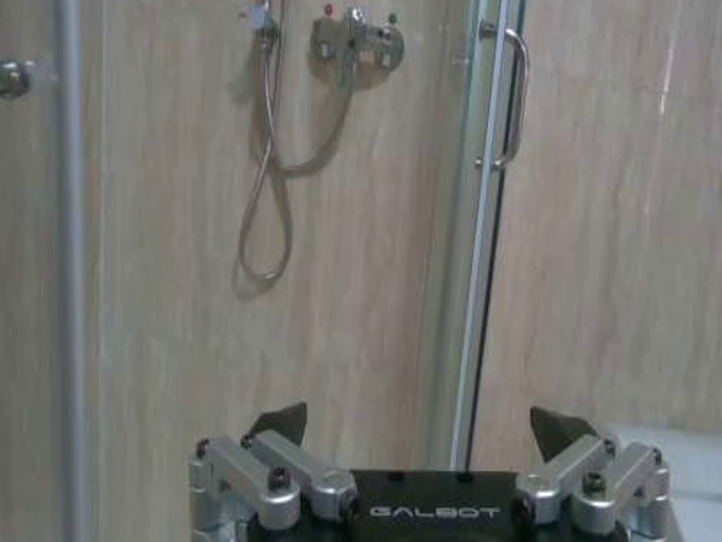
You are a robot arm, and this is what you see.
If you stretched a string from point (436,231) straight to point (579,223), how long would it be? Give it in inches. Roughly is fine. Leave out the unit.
14

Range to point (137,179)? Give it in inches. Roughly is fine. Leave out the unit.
44

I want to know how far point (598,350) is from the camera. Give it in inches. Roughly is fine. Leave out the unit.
44

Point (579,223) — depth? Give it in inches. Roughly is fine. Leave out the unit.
43

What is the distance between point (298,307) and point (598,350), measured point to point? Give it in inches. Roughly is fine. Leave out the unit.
29

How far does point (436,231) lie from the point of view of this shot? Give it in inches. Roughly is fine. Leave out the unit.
43

